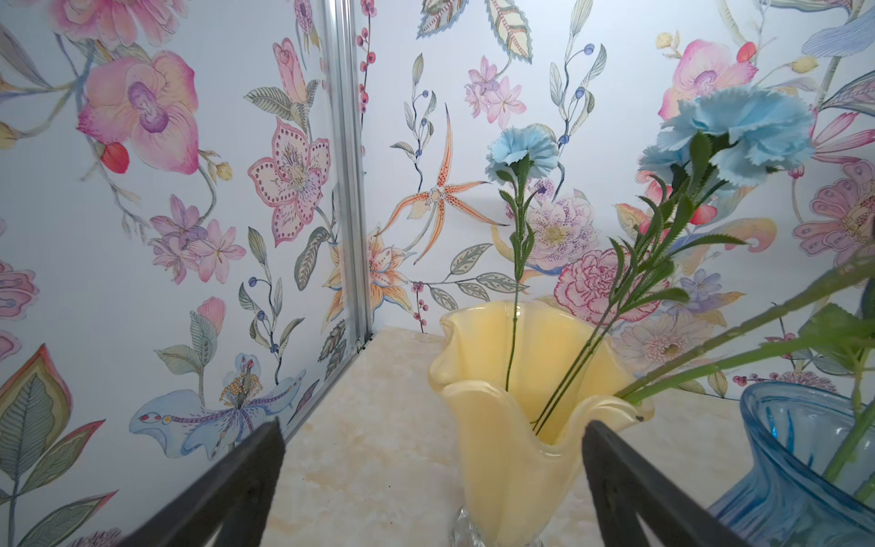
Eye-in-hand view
Q1. Mirror the photo across its vertical centre line. From the yellow vase near (499, 475), which way is the blue-to-purple vase near (782, 508) now, right or left?
A1. left

Q2. In this photo, which edge of the yellow vase near (499, 475) faces toward the blue-to-purple vase near (782, 508): left or right?
A2. right

